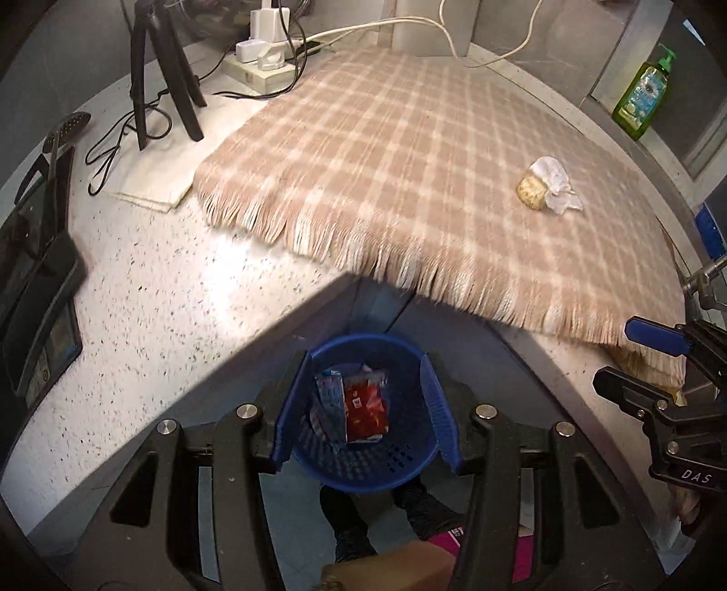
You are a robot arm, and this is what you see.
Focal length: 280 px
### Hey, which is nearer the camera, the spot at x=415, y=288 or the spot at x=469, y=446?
the spot at x=469, y=446

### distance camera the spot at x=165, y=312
6.1 inches

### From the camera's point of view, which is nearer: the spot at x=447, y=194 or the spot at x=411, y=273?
the spot at x=411, y=273

